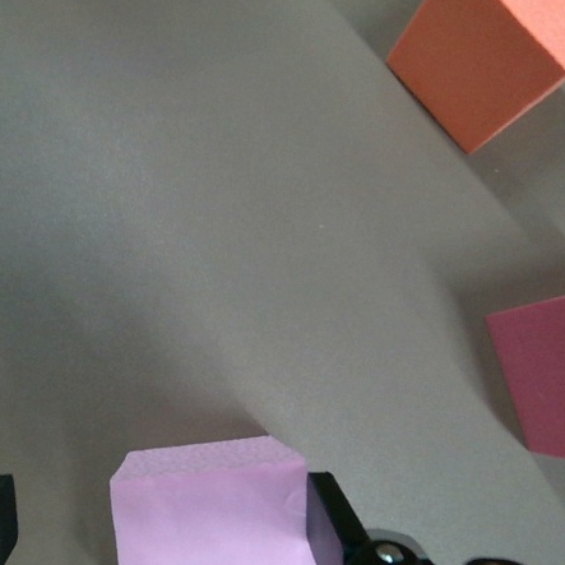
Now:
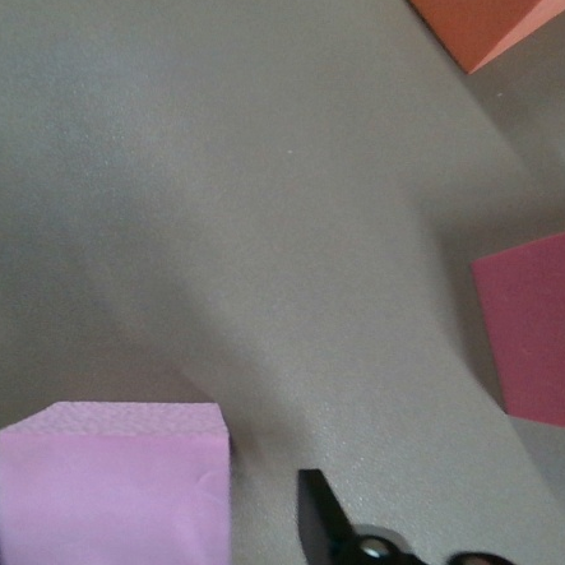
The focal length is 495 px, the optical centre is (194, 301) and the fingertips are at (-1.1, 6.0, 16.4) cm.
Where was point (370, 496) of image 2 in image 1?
[413, 530]
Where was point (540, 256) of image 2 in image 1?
[546, 314]
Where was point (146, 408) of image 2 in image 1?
[212, 447]
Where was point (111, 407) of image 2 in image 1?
[181, 450]
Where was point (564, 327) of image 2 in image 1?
out of view
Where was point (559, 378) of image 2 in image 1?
out of view
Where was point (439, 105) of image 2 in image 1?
[445, 181]
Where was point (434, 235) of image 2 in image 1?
[451, 294]
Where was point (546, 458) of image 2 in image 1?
out of view
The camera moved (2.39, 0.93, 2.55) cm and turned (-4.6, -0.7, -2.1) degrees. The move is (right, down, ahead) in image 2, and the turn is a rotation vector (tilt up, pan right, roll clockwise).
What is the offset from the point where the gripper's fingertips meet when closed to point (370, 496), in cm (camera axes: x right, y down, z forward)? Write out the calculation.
In image 1: (413, 530)
Lens distortion: small
Corrected for the turn = (413, 530) rotated by (4.6, 0.7, 2.1) degrees = (405, 492)
Shift in x = 405 − 370 = 35 px
Pixels from centre = 405 − 194 = 211 px
Depth = (focal length × move right − pixels from centre × move ahead) / shift = (495 × 2.39 − 211 × 2.55) / 35 = (1183.05 − 538.05) / 35 = 645 / 35 = 18.4 cm
Right of the camera = (x − centre x) × depth / focal length = (370 − 194) × 18.4 / 495 = 6.5 cm
Down from the camera = (y − centre y) × depth / focal length = (496 − 301) × 18.4 / 495 = 7.2 cm
Offset = (right, down, depth) − fingertips = (6.5, 7.2, 18.4) − (-1.1, 6.0, 16.4) = (7.6, 1.2, 2.0) cm
Between the fingers? no
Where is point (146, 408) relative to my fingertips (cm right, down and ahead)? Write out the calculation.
In image 1: (212, 447)
Lens distortion: small
Corrected for the turn = (212, 447) rotated by (4.6, 0.7, 2.1) degrees = (213, 405)
Shift in x = 213 − 146 = 67 px
Pixels from centre = 213 − 194 = 19 px
Depth = (focal length × move right − pixels from centre × move ahead) / shift = (495 × 2.39 − 19 × 2.55) / 67 = (1183.05 − 48.45) / 67 = 1134.6 / 67 = 16.9 cm
Right of the camera = (x − centre x) × depth / focal length = (146 − 194) × 16.9 / 495 = -1.6 cm
Down from the camera = (y − centre y) × depth / focal length = (408 − 301) × 16.9 / 495 = 3.7 cm
Offset = (right, down, depth) − fingertips = (-1.6, 3.7, 16.9) − (-1.1, 6.0, 16.4) = (-0.5, -2.3, 0.5) cm
Between the fingers? no
